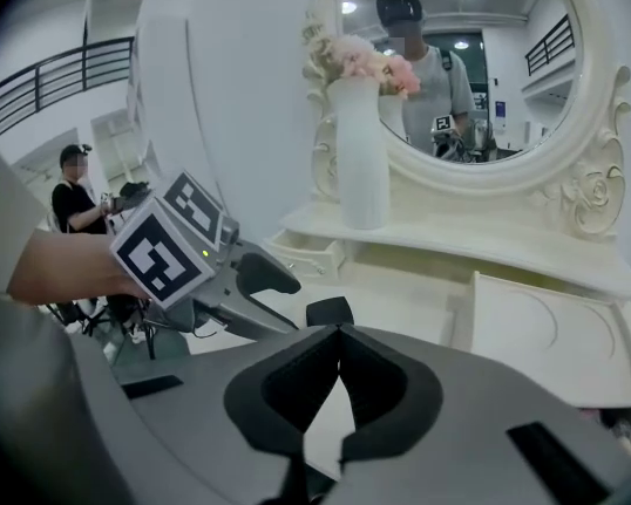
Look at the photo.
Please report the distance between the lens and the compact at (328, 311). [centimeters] 25.7 centimeters
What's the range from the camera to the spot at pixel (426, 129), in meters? 0.252 meters
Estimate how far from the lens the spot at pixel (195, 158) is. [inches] 28.7 inches
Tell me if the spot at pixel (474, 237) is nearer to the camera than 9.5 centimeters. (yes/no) no
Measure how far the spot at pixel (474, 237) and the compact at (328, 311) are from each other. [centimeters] 25.3 centimeters
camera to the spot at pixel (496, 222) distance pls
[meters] 0.214 meters
